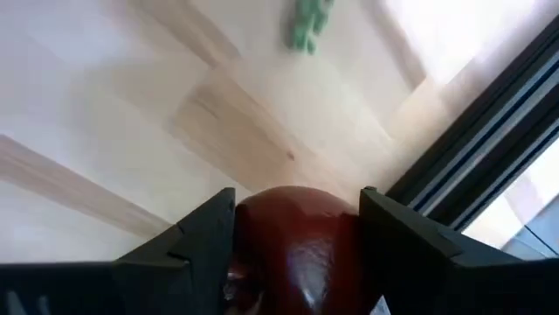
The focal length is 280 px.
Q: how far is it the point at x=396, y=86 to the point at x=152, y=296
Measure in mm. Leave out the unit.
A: 173
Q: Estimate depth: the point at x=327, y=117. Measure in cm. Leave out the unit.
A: 16.8
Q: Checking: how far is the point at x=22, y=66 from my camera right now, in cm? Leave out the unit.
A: 11.7
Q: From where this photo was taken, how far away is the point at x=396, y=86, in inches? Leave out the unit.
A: 6.9
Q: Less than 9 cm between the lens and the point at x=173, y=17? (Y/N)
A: N
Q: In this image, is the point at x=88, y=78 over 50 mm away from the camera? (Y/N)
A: Y
